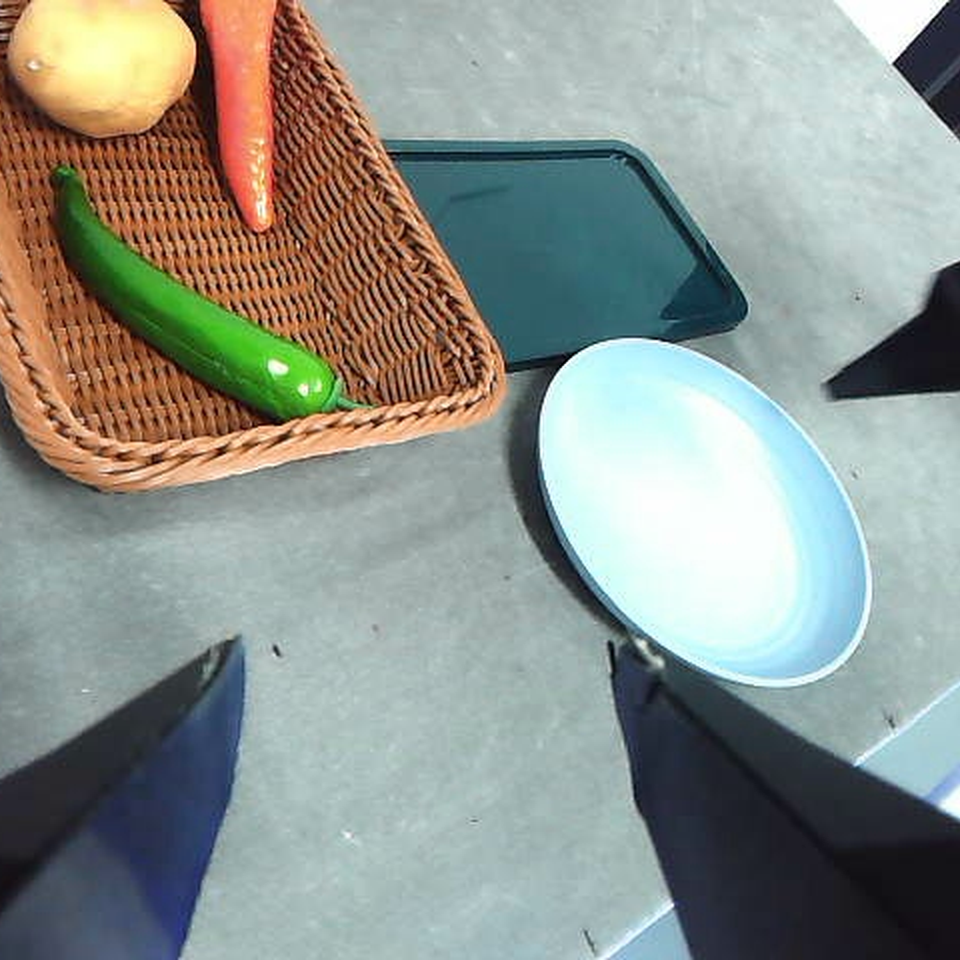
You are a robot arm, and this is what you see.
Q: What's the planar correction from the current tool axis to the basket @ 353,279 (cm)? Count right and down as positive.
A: -3.9, -1.1
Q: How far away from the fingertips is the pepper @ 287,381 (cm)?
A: 25.4
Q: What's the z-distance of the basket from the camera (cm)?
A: 42.8
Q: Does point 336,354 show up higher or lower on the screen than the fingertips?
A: higher
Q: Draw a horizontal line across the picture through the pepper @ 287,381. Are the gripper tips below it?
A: yes
